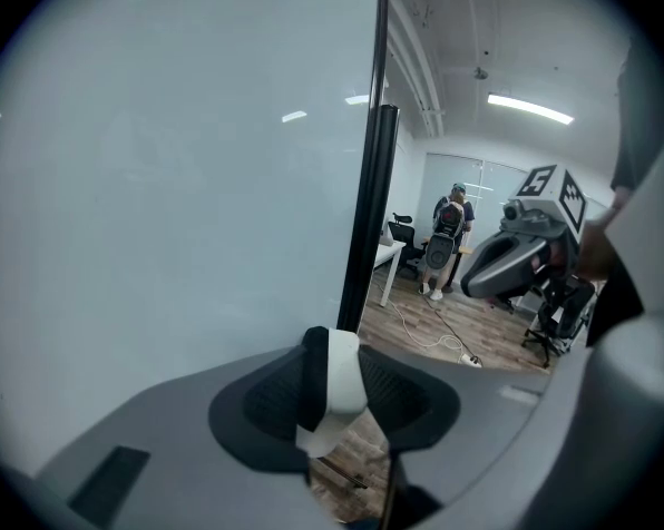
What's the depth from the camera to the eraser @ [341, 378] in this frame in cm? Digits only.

8.8

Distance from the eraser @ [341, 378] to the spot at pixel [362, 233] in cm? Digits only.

12.3

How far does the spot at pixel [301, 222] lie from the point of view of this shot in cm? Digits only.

9.5

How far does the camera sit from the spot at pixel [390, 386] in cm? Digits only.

6.8

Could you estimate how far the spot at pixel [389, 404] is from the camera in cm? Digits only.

6.9

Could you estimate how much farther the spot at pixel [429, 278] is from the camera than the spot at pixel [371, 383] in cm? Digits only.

222.5

